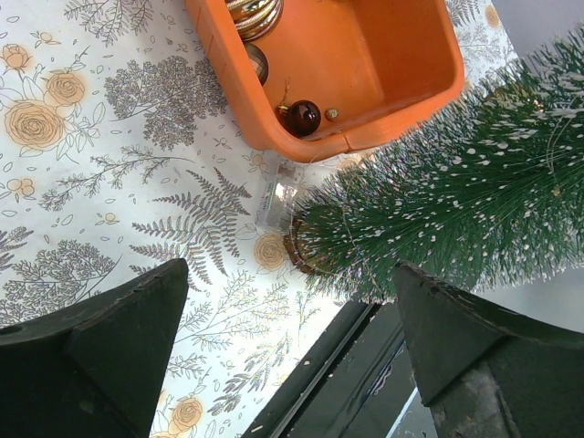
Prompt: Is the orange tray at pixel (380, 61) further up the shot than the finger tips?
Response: Yes

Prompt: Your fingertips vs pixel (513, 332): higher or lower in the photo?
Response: Higher

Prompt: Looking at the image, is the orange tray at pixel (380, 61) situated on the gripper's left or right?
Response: Right

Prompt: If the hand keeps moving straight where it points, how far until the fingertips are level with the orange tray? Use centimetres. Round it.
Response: Around 38 centimetres

